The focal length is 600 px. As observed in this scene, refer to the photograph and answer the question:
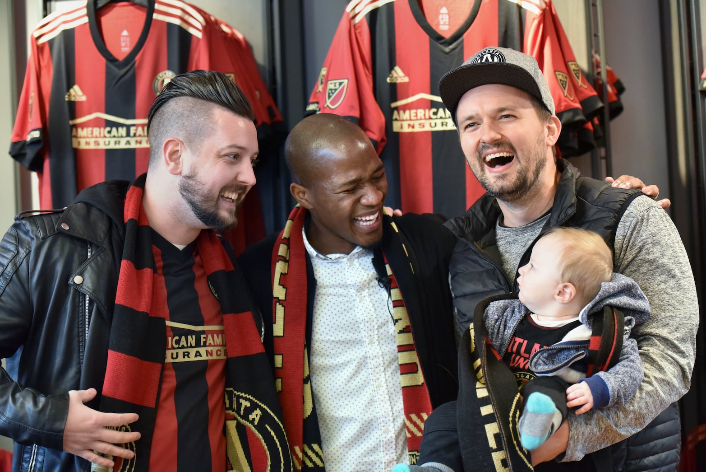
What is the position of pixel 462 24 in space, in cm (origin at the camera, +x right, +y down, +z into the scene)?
(51, -98, 279)

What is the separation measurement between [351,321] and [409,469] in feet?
2.30

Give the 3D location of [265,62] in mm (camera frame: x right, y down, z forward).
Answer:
(-468, -934, 3245)

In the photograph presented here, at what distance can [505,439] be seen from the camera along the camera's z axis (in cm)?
155

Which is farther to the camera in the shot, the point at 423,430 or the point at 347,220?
the point at 347,220

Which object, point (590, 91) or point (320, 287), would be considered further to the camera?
point (590, 91)

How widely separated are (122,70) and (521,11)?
190 centimetres

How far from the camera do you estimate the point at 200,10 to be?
9.53 ft

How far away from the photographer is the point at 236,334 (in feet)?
6.71

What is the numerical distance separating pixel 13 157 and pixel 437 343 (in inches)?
88.2

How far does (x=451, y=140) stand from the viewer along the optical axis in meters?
2.81

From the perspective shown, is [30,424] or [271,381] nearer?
[30,424]

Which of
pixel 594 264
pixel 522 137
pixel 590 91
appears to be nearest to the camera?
pixel 594 264

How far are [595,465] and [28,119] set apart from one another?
9.23 feet

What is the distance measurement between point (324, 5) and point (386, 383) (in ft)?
6.93

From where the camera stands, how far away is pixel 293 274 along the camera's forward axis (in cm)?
220

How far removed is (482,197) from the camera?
7.05 feet

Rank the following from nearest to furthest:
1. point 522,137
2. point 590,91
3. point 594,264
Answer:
point 594,264, point 522,137, point 590,91

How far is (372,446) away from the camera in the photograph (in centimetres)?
203

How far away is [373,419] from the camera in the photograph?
205 cm

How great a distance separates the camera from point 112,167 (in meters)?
2.90

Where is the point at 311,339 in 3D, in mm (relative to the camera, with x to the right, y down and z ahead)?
(-146, 367, 2145)

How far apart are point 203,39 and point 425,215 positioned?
4.54 feet
